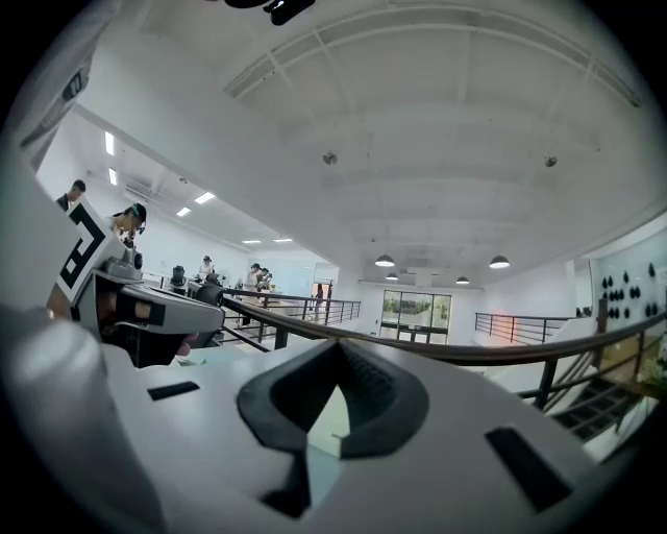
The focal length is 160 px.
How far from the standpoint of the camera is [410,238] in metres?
4.96

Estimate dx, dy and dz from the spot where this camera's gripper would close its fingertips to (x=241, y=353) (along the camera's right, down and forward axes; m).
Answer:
(-0.551, 0.464, 0.638)

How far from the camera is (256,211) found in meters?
2.25

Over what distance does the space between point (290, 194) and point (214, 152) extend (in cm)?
152.0

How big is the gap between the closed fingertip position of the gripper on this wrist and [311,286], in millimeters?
5517

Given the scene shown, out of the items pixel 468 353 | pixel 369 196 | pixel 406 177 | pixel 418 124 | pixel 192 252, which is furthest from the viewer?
pixel 192 252

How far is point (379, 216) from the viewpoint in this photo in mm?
4275

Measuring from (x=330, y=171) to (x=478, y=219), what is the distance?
3887 mm

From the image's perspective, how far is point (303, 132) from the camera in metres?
2.14

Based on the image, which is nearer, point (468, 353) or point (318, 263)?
point (468, 353)

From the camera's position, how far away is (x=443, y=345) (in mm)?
518

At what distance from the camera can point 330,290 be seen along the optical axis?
5468 millimetres

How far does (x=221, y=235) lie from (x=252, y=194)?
494.6 centimetres

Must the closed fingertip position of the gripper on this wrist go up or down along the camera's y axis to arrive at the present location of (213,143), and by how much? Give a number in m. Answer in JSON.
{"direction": "up", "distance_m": 1.545}

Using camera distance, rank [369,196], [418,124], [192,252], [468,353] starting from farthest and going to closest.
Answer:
[192,252], [369,196], [418,124], [468,353]

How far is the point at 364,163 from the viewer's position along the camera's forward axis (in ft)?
8.84

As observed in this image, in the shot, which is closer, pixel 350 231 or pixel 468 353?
pixel 468 353

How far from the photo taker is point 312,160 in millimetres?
2773

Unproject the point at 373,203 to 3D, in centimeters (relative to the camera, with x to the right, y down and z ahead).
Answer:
(91.2, -154.1, 390.4)

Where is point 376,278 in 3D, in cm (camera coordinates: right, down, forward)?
(172.0, 72.1, 694.9)

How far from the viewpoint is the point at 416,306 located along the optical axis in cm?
627.1

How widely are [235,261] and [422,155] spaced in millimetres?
7564

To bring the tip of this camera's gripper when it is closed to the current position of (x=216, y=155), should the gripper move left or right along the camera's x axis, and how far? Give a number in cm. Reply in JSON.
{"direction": "left", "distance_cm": 153.9}

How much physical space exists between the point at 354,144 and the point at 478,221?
3.63 meters

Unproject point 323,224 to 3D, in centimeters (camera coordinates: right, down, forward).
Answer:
(-39.2, -100.0, 402.4)

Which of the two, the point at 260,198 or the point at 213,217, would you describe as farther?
the point at 213,217

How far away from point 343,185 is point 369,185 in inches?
22.98
